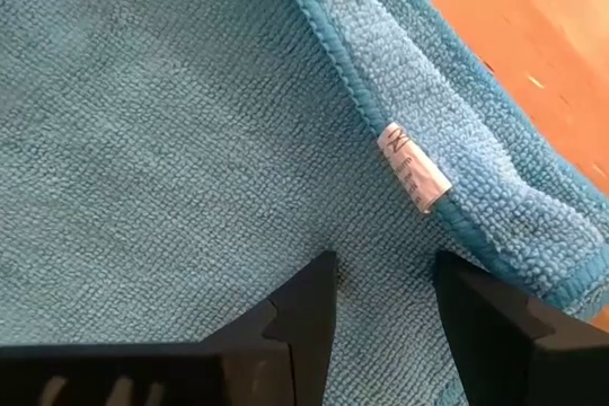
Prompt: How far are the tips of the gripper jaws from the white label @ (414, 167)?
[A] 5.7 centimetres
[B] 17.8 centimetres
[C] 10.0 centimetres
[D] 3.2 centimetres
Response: D

